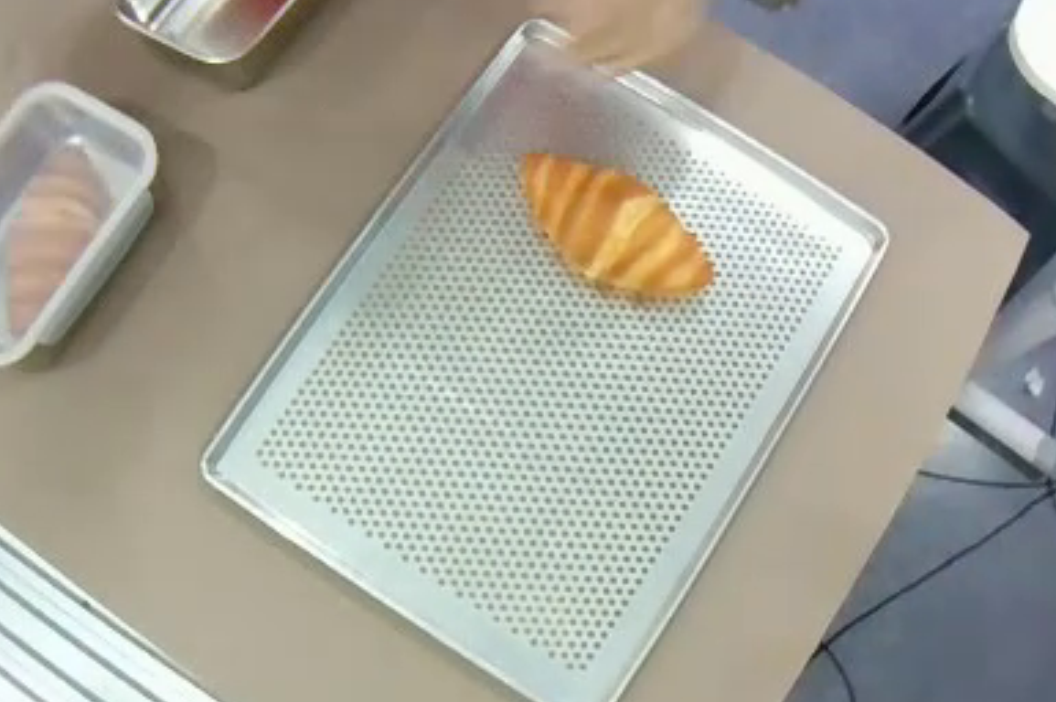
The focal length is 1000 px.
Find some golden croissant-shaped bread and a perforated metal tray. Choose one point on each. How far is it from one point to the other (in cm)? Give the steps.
Golden croissant-shaped bread: pixel (604, 220), depth ≈ 61.3 cm
Perforated metal tray: pixel (511, 448), depth ≈ 64.0 cm
Gap in the image plane ≈ 15.6 cm
Depth gap = 64.0 - 61.3 = 2.7 cm
Straight-line distance = √(gap in the image plane² + depth gap²) = √(15.6² + 2.7²) = 15.8 cm
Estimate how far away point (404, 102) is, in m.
0.678
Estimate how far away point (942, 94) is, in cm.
126.4
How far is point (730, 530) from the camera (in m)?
0.630
